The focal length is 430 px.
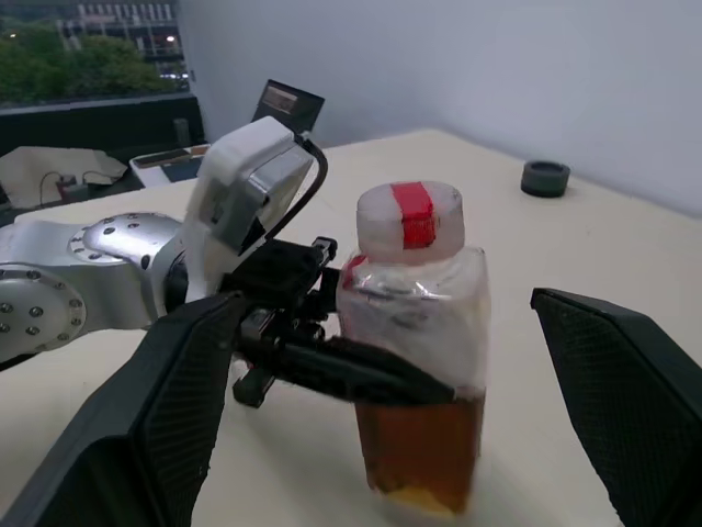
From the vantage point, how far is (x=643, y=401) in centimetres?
6.6

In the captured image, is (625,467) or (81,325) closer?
(625,467)

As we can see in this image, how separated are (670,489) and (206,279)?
0.187 metres

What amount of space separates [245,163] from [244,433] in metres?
0.215

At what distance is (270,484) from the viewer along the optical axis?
271 mm

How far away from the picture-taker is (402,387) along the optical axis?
0.538 feet

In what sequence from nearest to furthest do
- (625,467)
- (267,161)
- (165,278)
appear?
(625,467) → (267,161) → (165,278)

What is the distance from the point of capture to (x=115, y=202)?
26.36 inches

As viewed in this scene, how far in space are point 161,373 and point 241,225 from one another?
119 millimetres

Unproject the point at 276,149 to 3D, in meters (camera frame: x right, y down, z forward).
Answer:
(-0.028, -0.047, 0.179)

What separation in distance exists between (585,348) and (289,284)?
0.497 ft

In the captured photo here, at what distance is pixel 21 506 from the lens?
55mm

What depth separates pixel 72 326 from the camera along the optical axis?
9.42 inches

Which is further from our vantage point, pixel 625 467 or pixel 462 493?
pixel 462 493

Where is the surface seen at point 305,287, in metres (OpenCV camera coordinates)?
(-0.021, 0.012, 0.222)

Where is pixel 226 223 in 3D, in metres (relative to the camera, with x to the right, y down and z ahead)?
(-0.050, -0.017, 0.182)

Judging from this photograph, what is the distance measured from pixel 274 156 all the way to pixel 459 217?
0.078 m

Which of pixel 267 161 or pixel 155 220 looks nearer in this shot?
pixel 267 161

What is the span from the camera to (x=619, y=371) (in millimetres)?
72

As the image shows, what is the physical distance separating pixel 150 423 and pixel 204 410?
0.015 m

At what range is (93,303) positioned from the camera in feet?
0.780

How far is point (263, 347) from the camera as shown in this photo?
18.9 cm

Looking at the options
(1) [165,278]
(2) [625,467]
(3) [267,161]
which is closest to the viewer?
(2) [625,467]
